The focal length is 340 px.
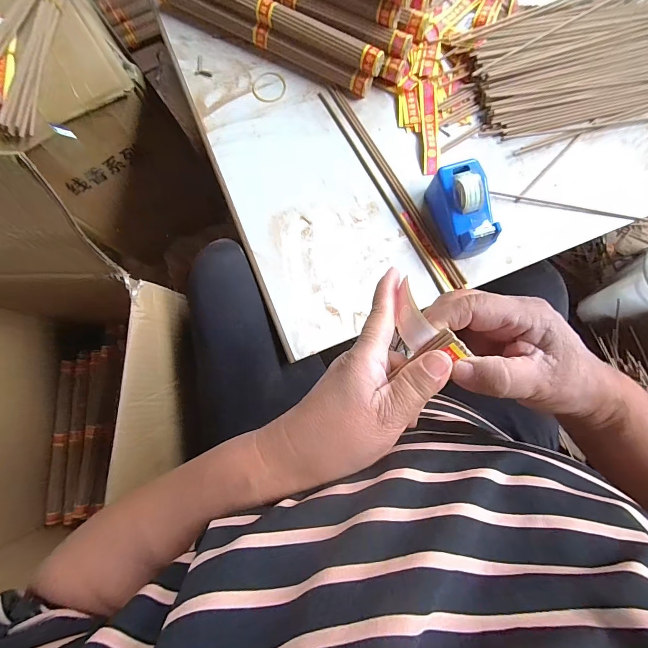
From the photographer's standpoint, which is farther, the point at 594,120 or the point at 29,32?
the point at 29,32

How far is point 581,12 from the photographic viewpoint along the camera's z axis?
44.1 cm

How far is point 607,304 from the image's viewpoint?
2.277 feet

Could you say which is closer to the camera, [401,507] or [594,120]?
[401,507]

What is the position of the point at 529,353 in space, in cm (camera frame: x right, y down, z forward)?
(11.8, 1.7, 18.9)

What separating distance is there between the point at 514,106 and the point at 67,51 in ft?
2.066

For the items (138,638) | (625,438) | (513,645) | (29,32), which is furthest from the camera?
(29,32)

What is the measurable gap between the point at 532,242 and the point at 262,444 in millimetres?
392

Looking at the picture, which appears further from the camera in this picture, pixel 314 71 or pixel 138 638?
pixel 314 71

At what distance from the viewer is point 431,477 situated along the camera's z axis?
174 mm

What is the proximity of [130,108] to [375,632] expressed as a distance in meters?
0.691

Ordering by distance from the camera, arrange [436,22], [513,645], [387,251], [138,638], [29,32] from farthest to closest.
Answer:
[29,32] → [436,22] → [387,251] → [138,638] → [513,645]

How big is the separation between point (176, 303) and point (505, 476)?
1.490ft

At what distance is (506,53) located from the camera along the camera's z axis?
424 mm

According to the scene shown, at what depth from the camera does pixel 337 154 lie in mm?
435

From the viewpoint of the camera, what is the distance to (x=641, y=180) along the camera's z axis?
41.7cm

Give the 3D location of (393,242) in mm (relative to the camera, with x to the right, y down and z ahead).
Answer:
(87, -101, 415)

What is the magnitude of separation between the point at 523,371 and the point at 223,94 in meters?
0.492

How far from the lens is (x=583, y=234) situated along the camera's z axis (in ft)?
1.305

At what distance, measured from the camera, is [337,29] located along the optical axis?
16.70 inches

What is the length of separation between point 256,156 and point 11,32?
1.360 ft

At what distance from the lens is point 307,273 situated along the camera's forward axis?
16.23 inches

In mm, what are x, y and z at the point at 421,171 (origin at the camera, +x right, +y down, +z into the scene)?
(126, -195, 427)
